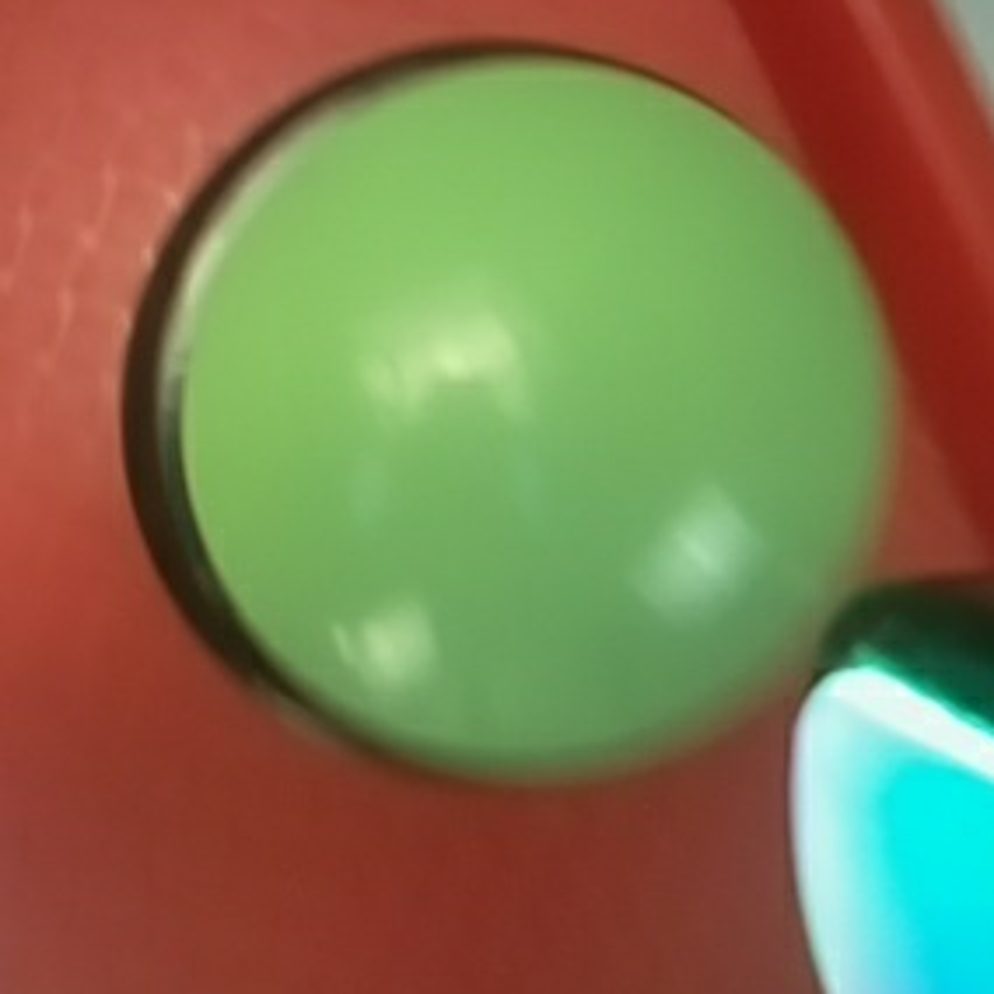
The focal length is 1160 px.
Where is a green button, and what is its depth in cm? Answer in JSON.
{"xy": [519, 407], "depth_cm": 11.2}
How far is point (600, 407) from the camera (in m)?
0.113
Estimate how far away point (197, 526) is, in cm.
11.2
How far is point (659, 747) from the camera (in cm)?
11.6
